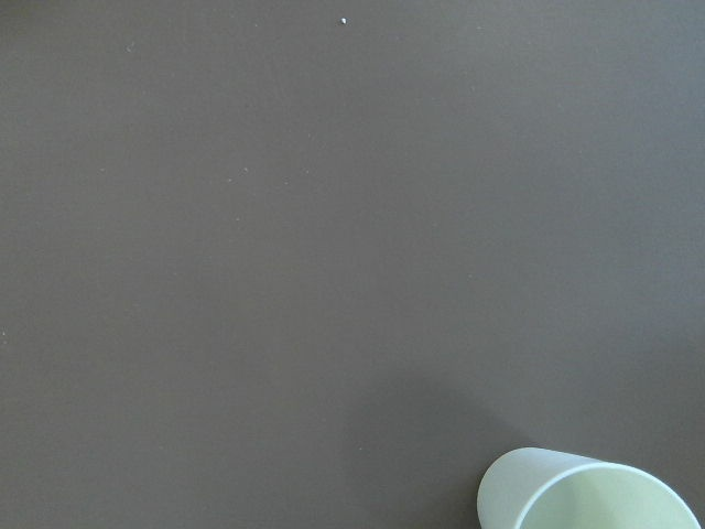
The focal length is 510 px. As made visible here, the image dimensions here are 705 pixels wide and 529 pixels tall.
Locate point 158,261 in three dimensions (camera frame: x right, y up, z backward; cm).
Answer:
(-10.8, 0.3, -28.4)

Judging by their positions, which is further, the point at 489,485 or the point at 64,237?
the point at 64,237

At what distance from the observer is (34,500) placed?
10.38 inches

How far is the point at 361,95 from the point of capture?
0.30 meters

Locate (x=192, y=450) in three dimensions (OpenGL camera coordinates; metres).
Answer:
(-0.085, -0.096, -0.270)

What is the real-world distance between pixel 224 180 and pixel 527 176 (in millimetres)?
174

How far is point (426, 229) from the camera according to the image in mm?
291

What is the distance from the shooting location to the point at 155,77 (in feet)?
0.99

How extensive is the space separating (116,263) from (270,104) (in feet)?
0.41

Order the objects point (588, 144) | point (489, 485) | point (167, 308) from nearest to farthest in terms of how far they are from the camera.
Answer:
point (489, 485)
point (167, 308)
point (588, 144)

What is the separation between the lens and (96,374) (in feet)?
0.90

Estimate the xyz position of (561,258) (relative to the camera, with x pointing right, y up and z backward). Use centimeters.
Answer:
(11.8, 0.5, -29.0)

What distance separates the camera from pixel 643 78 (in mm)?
308

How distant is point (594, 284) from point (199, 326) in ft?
0.72

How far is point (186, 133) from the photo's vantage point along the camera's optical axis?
0.30m

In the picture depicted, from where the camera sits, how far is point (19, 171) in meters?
0.29

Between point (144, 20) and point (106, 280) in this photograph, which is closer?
point (106, 280)

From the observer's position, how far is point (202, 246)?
0.29 metres

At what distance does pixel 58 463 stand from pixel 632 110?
14.87 inches

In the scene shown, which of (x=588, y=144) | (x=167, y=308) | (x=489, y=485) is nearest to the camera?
(x=489, y=485)

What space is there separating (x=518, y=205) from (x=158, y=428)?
23.3cm

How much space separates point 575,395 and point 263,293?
0.18m
